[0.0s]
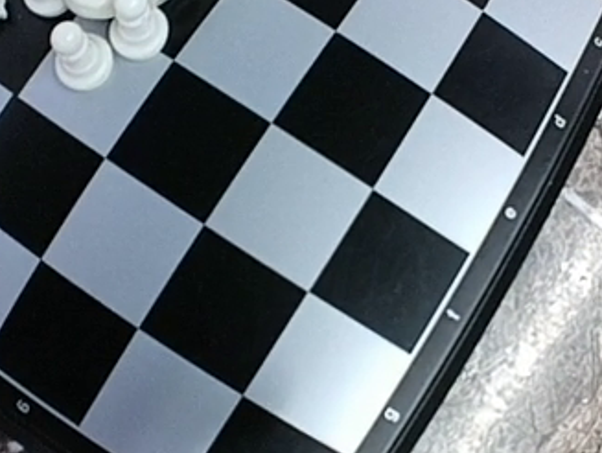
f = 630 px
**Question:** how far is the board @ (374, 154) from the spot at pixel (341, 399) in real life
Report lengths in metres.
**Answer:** 0.065 m.

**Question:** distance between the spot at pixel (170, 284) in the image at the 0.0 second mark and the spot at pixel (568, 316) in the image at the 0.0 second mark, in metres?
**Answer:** 0.119 m.

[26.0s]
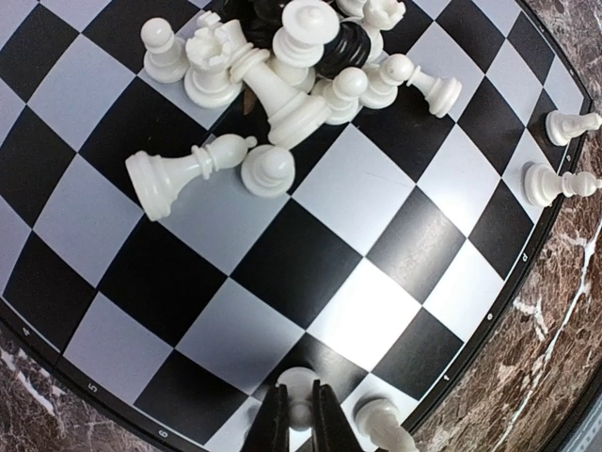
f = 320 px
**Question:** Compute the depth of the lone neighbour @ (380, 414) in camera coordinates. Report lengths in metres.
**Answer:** 0.104 m.

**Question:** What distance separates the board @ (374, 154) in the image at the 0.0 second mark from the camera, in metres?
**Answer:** 0.165 m.

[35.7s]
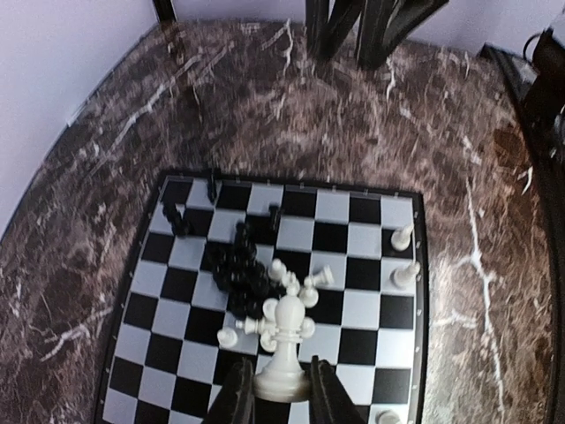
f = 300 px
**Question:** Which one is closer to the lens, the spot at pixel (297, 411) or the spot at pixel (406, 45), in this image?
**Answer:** The spot at pixel (297, 411).

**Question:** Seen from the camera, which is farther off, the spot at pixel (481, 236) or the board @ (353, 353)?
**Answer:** The spot at pixel (481, 236).

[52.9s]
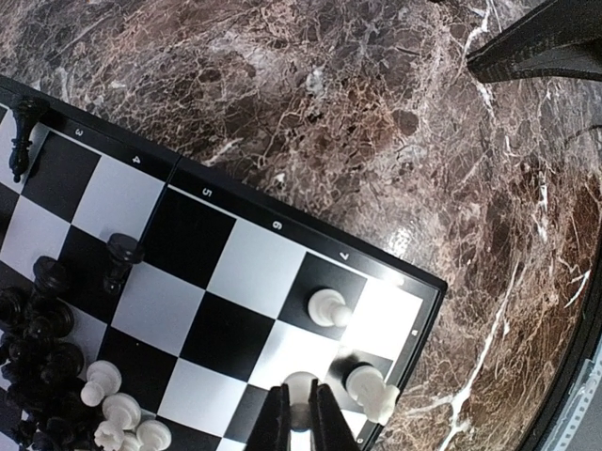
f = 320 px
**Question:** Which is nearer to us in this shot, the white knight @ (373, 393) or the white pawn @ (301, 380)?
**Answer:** The white pawn.

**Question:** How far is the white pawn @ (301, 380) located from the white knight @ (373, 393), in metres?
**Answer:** 0.043 m.

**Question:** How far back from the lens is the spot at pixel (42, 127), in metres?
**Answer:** 0.110 m.

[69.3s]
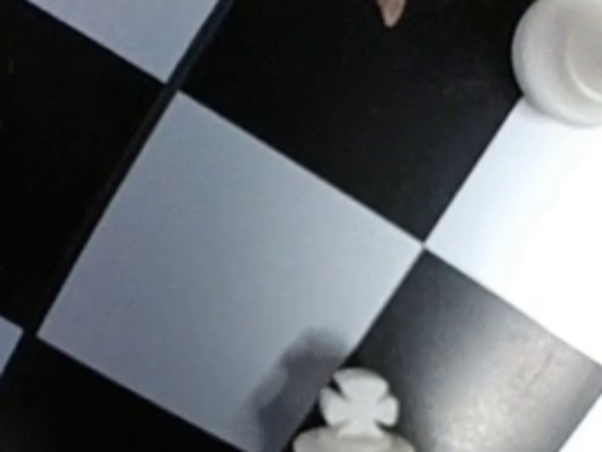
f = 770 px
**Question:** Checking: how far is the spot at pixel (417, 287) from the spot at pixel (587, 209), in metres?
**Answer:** 0.022 m.

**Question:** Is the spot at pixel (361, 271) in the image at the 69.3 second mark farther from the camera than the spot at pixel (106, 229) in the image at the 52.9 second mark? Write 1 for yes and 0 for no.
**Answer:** 0

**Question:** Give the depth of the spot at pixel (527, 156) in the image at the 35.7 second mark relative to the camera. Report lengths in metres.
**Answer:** 0.320 m.

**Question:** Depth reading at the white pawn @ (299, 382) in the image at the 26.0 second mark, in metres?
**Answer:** 0.094 m.

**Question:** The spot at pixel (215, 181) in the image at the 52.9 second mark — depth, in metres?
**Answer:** 0.128 m.

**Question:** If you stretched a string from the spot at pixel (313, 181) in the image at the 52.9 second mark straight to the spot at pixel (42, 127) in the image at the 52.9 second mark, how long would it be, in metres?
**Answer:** 0.132 m.

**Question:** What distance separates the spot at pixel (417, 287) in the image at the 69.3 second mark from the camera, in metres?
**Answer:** 0.086 m.

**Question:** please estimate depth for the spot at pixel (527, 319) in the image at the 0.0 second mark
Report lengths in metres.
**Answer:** 0.182 m.

